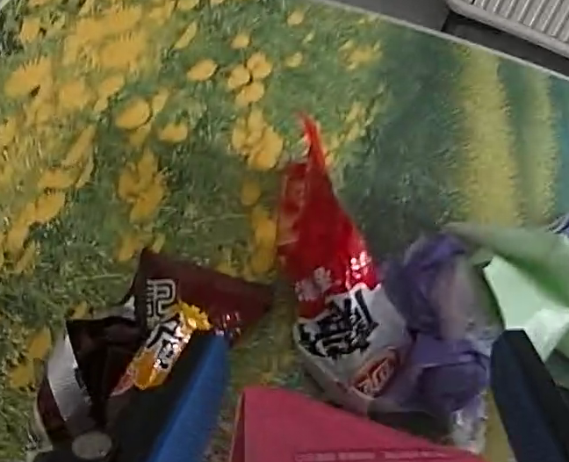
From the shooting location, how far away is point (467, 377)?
0.152 meters

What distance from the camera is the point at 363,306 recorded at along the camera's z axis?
17.1cm

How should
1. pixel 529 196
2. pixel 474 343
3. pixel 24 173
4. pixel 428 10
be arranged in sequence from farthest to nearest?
pixel 428 10 → pixel 529 196 → pixel 24 173 → pixel 474 343

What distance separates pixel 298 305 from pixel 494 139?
0.472 feet

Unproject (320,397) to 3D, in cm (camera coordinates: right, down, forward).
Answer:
(1.1, 5.6, 17.6)

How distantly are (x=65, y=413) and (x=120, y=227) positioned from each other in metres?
0.081

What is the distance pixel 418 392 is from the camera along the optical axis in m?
0.162

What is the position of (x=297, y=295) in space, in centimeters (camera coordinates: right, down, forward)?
(0.4, 2.2, 18.0)

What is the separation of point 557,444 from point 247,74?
22.5cm

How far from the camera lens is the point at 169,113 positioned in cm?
23.8

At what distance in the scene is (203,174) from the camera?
0.222 m

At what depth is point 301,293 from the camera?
0.180 meters

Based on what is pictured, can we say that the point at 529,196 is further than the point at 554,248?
Yes

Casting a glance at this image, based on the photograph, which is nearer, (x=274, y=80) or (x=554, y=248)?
(x=554, y=248)

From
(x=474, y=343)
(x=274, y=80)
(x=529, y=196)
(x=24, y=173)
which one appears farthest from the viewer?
(x=274, y=80)

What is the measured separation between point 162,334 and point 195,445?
54 mm

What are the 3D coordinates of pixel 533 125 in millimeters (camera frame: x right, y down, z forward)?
(134, -57, 265)

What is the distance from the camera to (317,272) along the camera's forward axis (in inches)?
6.76

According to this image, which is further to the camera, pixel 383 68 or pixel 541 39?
pixel 541 39

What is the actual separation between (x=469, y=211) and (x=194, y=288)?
0.129 meters

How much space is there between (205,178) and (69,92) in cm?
8.6

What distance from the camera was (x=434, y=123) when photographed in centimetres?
25.5

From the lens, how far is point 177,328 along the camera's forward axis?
0.148m
